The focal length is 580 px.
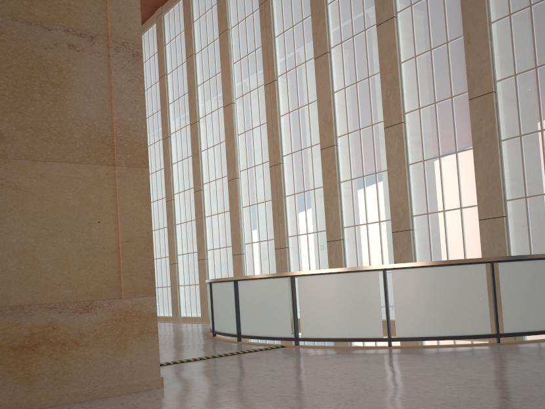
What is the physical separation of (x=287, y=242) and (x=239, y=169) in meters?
4.97

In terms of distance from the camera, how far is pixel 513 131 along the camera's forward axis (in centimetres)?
1607

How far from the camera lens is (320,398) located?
7386mm

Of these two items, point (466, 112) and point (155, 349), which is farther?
point (466, 112)

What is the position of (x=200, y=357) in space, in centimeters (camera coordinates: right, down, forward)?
(-156, 329, 1235)

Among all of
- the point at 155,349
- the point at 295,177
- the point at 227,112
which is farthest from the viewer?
the point at 227,112

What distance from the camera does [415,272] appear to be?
39.7 ft

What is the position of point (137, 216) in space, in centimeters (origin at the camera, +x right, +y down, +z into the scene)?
(-214, 19, 931)

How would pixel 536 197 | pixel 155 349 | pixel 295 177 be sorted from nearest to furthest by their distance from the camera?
pixel 155 349 < pixel 536 197 < pixel 295 177

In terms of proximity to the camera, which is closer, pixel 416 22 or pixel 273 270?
pixel 416 22

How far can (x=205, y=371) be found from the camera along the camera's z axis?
10580mm

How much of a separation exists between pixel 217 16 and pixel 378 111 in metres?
12.3

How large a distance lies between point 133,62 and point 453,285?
748 cm

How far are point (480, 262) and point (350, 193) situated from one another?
9.61 meters

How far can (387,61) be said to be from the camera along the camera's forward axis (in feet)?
64.8

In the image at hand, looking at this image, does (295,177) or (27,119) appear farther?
(295,177)

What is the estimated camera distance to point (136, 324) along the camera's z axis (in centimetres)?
901

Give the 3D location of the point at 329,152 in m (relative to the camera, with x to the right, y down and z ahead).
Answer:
(2.11, -1.91, 21.92)

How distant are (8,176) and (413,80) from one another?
1393 centimetres

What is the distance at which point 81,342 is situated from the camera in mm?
8479

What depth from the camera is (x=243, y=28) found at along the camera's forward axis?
89.0ft

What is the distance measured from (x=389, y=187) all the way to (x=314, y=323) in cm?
761

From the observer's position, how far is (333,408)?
676 centimetres
